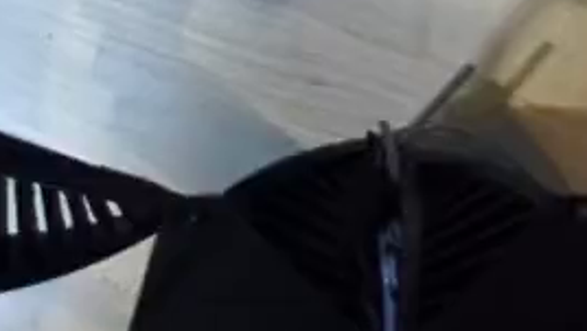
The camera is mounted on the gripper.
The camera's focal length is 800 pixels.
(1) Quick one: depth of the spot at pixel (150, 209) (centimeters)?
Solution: 23.7 cm.
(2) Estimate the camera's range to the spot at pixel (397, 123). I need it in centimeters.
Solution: 29.2 cm.
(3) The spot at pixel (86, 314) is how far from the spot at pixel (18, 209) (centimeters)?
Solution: 14.9 cm.
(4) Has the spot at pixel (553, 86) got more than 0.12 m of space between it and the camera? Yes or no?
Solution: Yes.
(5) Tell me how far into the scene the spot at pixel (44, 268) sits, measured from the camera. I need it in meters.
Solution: 0.225 m.
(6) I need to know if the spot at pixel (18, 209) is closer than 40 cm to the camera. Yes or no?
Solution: Yes.
